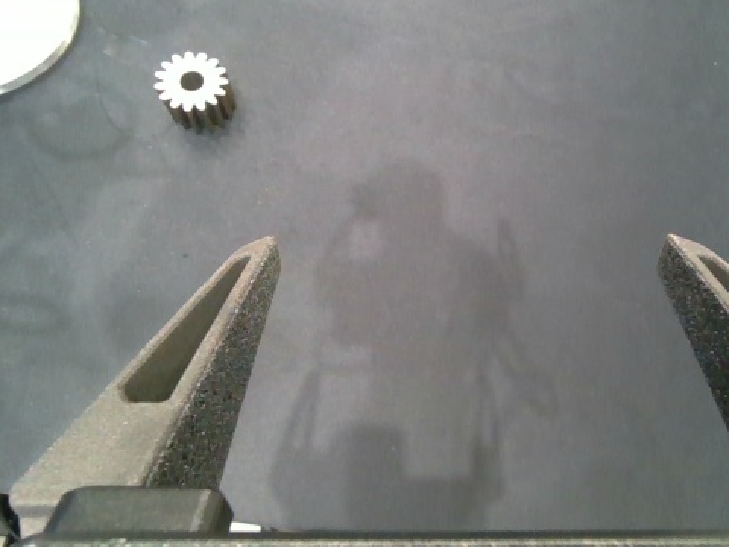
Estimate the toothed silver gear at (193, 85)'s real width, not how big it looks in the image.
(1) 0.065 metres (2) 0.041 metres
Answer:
2
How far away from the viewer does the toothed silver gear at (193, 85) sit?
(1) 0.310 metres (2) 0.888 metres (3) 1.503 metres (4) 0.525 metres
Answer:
1
